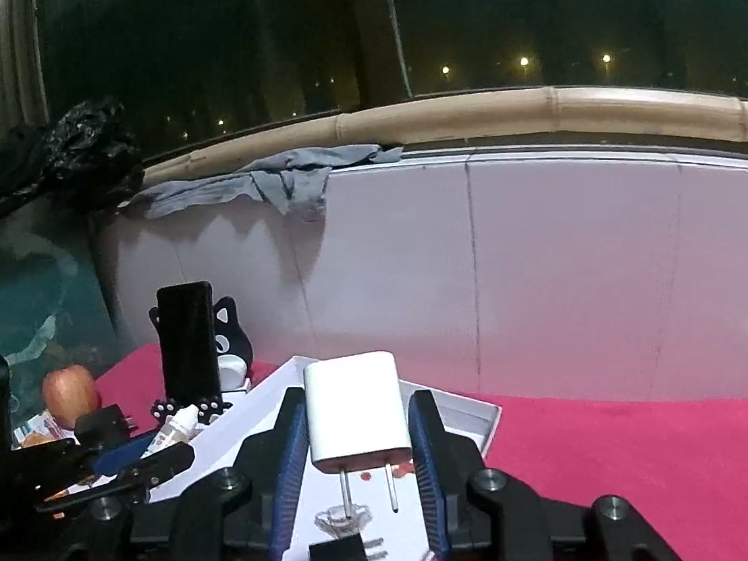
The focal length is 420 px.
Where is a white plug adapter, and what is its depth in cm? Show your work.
Pixel: (355, 415)
Endpoints: (307, 421), (403, 404)
Span in the image = sqrt((403 - 307)^2 + (421 - 404)^2) = 97 px
True span ≈ 2.6 cm
Distance from the camera = focal length * true span / span in the image = 420 * 2.6 / 97 = 11.3 cm
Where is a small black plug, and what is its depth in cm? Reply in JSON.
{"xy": [338, 559], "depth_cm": 26.2}
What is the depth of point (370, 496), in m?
0.336
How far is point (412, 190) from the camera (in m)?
0.376
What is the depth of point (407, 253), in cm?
40.5
